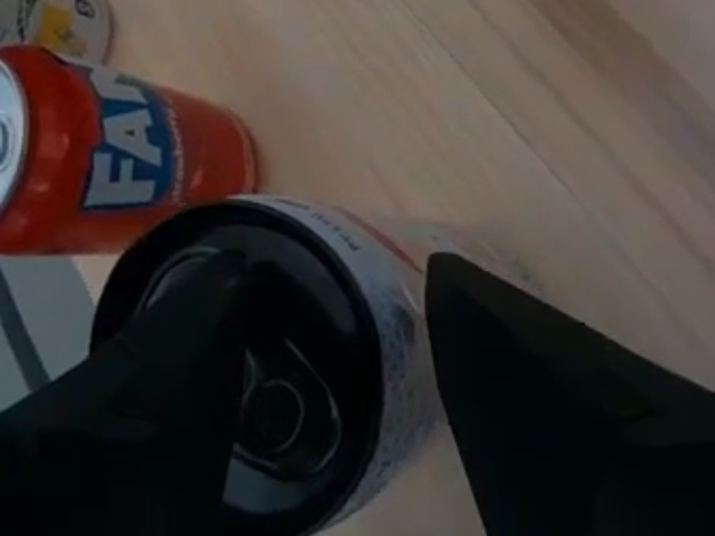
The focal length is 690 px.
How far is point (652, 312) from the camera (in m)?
0.213
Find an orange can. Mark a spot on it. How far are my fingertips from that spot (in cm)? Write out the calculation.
Where the fingertips would meet: at (346, 287), depth ≈ 11.0 cm
Orange can: at (60, 152), depth ≈ 19.1 cm
Ahead = object depth - fingertip depth = 19.1 - 11.0 = 8.1 cm
Right of the fingertips ≈ -7.1 cm
Down from the fingertips ≈ -2.3 cm
Straight-line distance = √(ahead² + right² + down²) = √(8.1² + (-7.1)² + (-2.3)²) = 11.0 cm
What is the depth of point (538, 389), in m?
0.069
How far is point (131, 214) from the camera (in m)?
0.219
